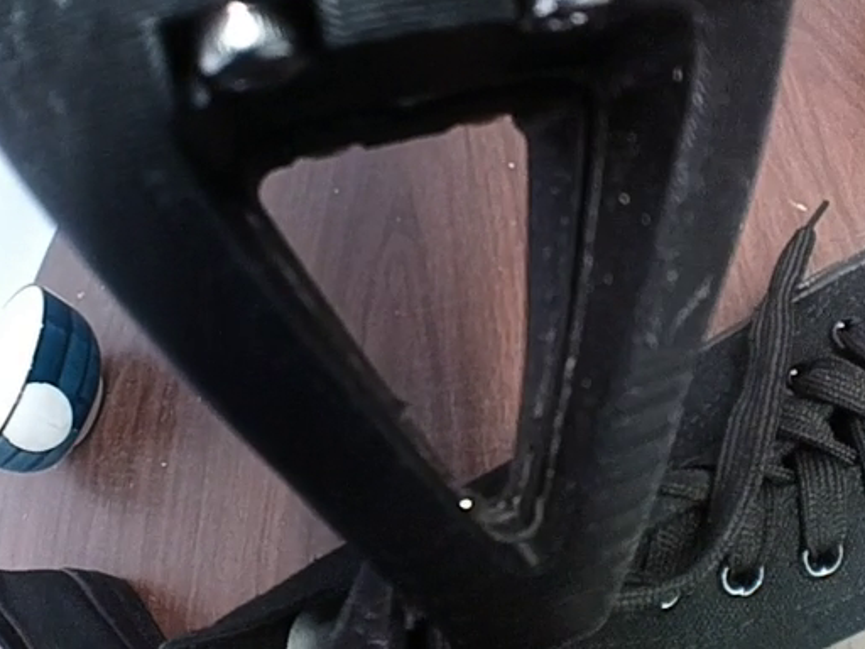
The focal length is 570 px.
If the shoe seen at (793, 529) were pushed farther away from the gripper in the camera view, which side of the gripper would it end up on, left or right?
right

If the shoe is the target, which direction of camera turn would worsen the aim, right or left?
left

